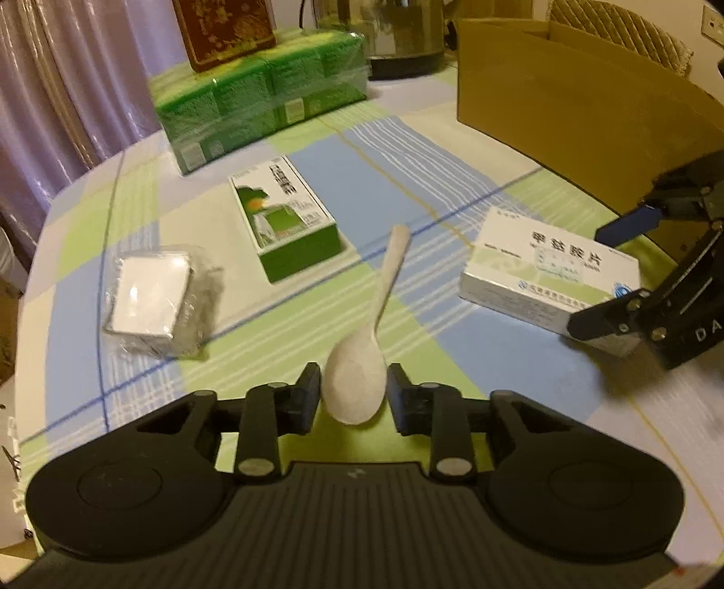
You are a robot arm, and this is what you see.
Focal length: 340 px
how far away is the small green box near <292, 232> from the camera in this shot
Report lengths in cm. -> 21
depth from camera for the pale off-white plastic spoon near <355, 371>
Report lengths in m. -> 0.16
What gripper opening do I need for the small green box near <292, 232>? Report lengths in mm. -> 53
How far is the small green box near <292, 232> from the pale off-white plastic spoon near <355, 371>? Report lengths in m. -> 0.10
